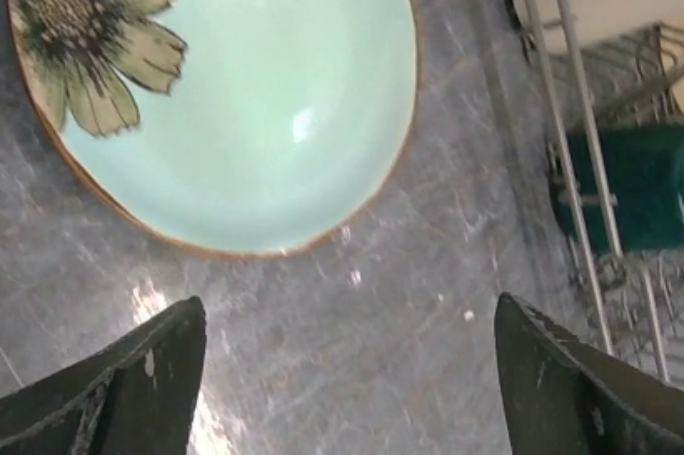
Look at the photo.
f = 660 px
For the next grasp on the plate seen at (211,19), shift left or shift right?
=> Left.
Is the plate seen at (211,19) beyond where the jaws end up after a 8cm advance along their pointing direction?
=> Yes.
